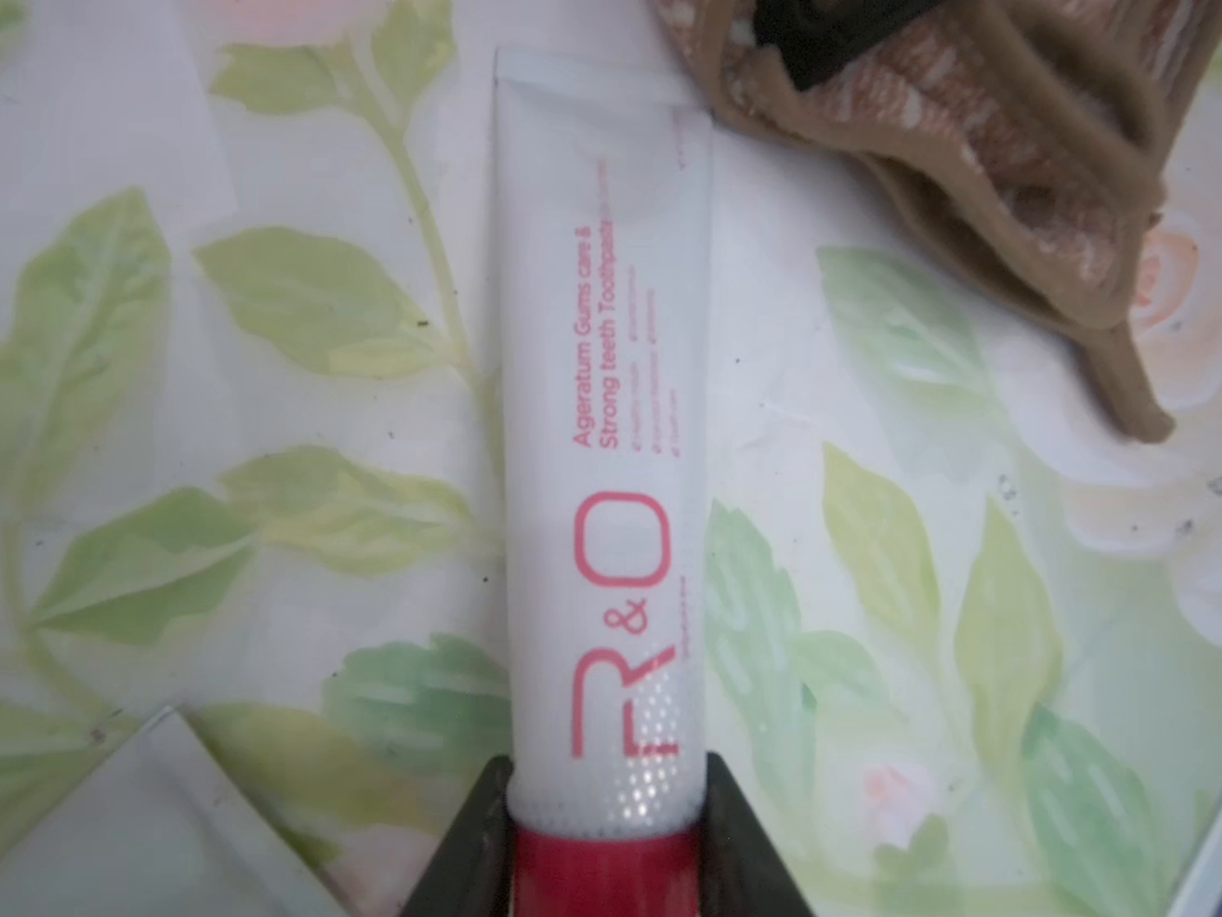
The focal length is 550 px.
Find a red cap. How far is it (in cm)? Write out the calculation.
Location: (602, 898)
Endpoints: (513, 907), (696, 907)
Size in the image = 696 − 513 = 183 px
Actual size ≈ 2.7 cm
Distance from the camera = focal length × actual size ÷ size in the image = 550 × 2.7 ÷ 183 = 8.1 cm
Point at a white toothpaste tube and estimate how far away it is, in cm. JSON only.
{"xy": [602, 135], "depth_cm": 11.3}
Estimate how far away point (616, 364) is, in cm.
9.4
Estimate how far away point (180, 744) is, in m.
0.092
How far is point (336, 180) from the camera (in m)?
0.112
